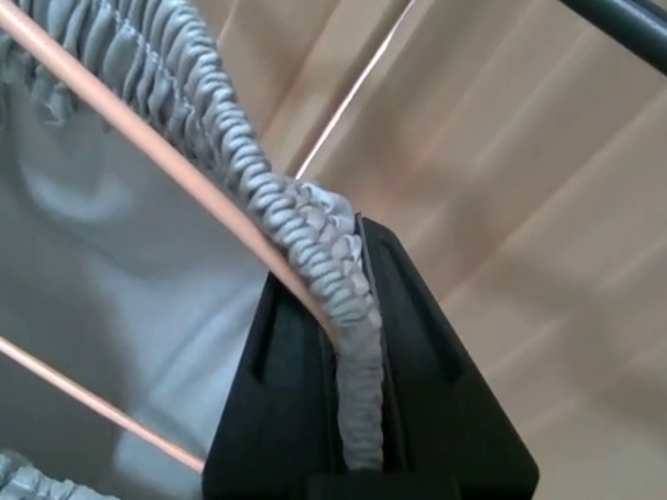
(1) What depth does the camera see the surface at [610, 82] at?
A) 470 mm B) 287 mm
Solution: A
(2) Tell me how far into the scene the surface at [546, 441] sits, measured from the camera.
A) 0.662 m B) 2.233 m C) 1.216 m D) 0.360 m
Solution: A
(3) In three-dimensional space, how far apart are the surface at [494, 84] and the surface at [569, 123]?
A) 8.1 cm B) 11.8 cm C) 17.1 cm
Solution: A
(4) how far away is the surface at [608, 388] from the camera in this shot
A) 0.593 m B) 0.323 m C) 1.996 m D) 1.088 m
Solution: A
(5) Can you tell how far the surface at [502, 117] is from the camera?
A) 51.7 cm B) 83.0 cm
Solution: A
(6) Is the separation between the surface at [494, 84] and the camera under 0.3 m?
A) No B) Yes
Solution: A
